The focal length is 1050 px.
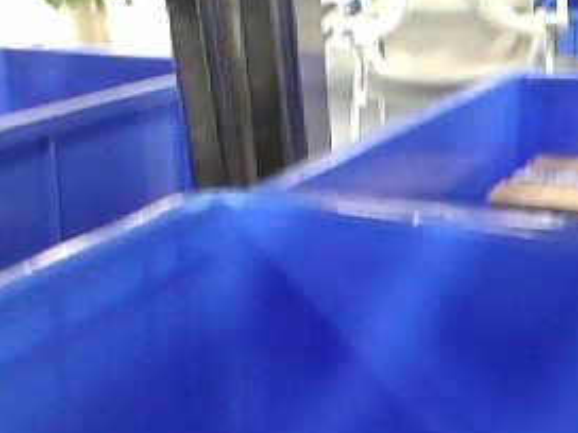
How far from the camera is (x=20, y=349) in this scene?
1.360 ft

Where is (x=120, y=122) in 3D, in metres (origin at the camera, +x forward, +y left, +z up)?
(0.793, 0.126, 0.070)

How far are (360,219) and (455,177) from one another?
30.1 cm

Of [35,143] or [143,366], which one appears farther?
[35,143]

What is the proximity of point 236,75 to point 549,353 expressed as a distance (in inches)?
16.36

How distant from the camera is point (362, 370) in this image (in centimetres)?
52.3

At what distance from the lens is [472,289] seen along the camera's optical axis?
48.5cm

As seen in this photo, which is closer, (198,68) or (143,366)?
(143,366)

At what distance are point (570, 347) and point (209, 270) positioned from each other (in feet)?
0.58

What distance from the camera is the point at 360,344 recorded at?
520mm

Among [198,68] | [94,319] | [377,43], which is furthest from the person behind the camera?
[377,43]

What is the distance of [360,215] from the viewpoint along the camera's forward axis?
50.3 cm

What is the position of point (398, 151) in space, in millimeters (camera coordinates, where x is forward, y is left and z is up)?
(702, -72, 43)

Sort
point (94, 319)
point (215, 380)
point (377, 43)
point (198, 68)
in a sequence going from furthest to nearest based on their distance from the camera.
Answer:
point (377, 43) → point (198, 68) → point (215, 380) → point (94, 319)

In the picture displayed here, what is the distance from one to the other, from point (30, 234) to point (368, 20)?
5.257 feet

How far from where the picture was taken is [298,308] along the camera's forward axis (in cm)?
53.0

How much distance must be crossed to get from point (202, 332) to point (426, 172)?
27.1 cm

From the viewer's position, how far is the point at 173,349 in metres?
0.51

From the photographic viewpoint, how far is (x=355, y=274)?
510 millimetres

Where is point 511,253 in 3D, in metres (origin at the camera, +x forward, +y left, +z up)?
(0.472, -0.099, -0.017)

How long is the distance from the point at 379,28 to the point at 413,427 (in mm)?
1776

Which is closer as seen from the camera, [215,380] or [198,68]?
[215,380]

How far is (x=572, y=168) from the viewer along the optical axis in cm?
85.9
